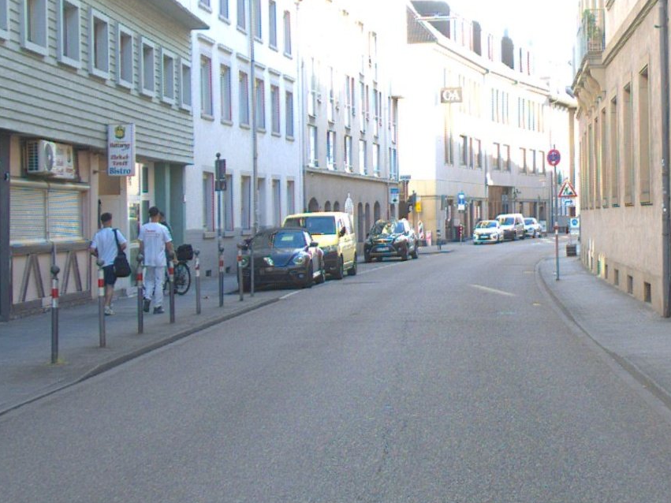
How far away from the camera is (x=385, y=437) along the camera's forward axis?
9133 millimetres

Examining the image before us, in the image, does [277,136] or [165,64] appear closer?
[165,64]

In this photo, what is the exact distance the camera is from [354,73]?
58995 mm

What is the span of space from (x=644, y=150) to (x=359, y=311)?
5.75 metres

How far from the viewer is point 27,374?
14.0 m

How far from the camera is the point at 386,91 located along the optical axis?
66.7 m

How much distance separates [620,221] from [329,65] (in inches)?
1139

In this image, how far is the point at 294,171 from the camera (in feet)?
156

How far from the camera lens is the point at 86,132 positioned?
24.4 m

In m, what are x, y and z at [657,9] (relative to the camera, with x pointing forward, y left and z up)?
(19.97, -5.17, 3.71)

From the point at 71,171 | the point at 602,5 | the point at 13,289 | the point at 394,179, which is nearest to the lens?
the point at 13,289

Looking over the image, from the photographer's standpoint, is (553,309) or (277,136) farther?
(277,136)

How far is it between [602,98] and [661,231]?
35.9ft

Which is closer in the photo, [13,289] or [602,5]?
[13,289]

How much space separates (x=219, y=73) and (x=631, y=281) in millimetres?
16640

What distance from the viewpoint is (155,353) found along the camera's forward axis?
53.2 feet

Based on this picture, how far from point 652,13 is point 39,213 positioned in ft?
36.5

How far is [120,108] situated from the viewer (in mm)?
26722

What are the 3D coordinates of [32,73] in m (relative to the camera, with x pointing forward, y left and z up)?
(21.41, 4.94, 2.79)

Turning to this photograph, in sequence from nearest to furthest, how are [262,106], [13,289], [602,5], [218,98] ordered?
[13,289] → [602,5] → [218,98] → [262,106]

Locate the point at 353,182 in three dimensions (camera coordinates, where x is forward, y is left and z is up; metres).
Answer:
(58.53, -0.86, 3.03)

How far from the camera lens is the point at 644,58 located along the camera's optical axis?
2164 centimetres

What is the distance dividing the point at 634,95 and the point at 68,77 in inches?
407
